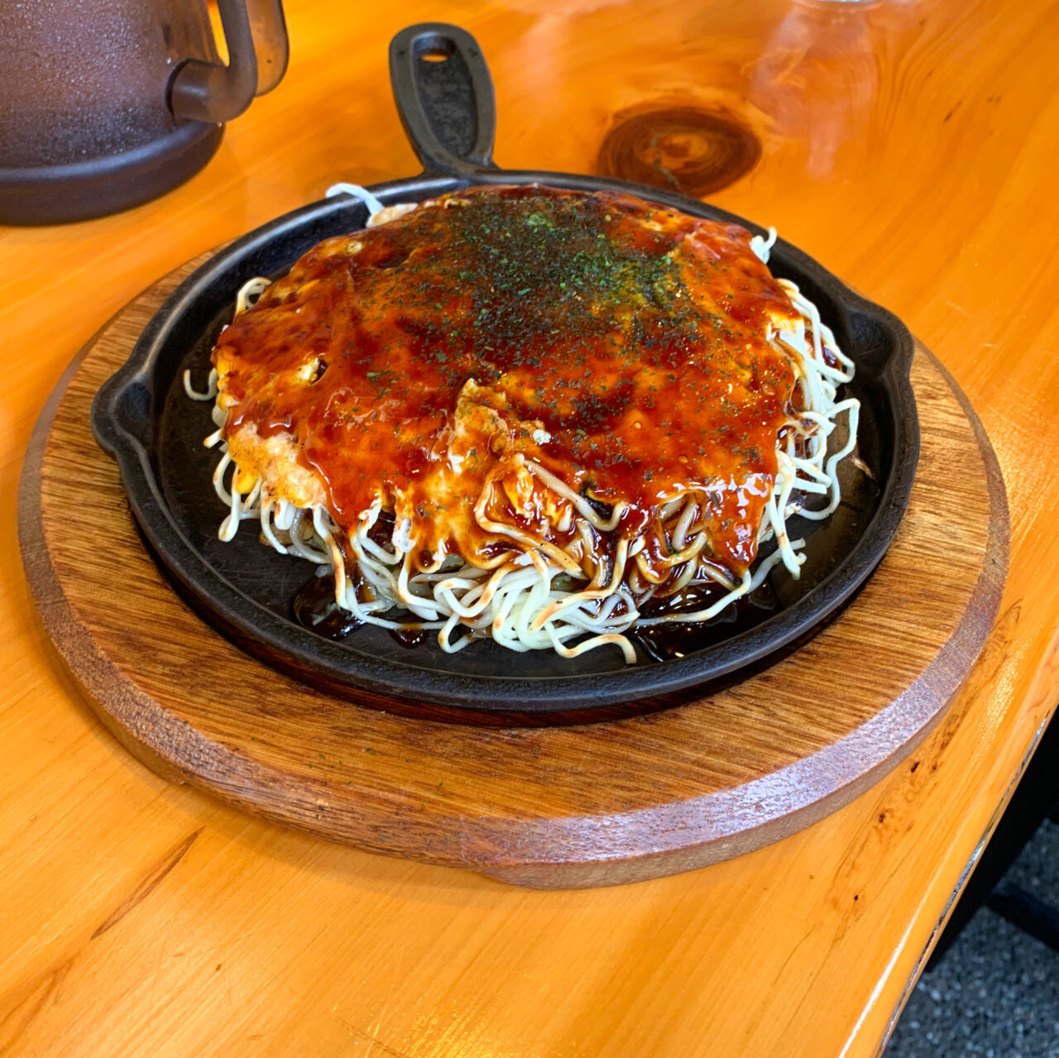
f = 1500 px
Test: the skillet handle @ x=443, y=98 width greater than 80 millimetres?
No.
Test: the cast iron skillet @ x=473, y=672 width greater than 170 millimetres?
Yes.
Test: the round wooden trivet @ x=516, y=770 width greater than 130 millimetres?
Yes.
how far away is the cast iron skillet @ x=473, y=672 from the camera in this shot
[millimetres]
414 millimetres.
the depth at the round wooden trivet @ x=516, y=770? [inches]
15 inches.
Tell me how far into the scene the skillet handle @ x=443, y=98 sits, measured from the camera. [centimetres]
57 centimetres.
